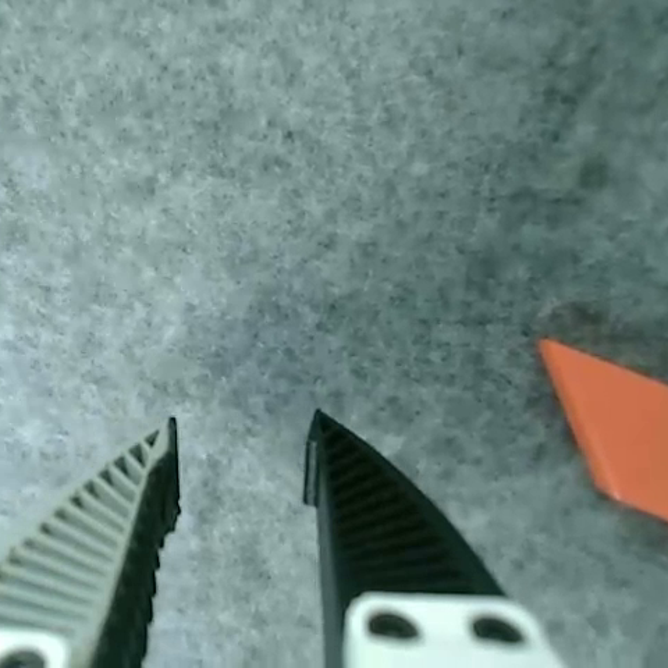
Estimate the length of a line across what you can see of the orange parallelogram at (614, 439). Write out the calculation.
True size ≈ 2.5 cm
Opposite edges: (596, 486), (641, 373)
Size in pixels = √((641 - 596)² + (486 - 373)²) = 122 px
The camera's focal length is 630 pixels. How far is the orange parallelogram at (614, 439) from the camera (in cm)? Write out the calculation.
Depth = focal length · true size / size in pixels = 630 · 2.5 / 122 = 12.9 cm
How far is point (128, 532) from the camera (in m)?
0.091
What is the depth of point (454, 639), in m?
0.069
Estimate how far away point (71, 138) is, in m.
0.140
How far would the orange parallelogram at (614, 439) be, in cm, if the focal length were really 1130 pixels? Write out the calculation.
Depth = focal length · true size / size in pixels = 1130 · 2.5 / 122 = 23.2 cm
